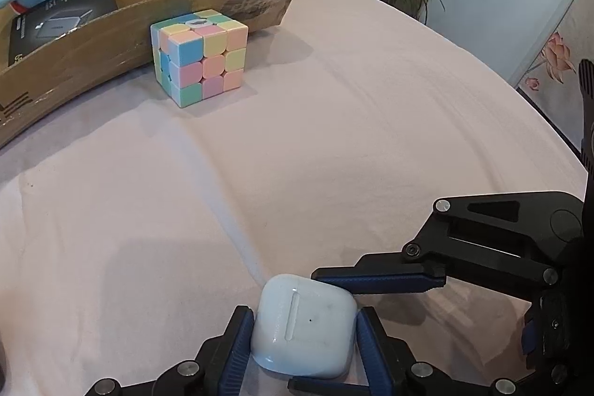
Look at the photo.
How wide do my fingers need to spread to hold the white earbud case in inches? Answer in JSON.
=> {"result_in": 1.6}
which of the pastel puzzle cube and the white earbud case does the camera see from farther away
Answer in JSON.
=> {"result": "pastel puzzle cube"}
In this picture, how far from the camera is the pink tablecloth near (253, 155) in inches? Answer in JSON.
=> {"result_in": 7.2}
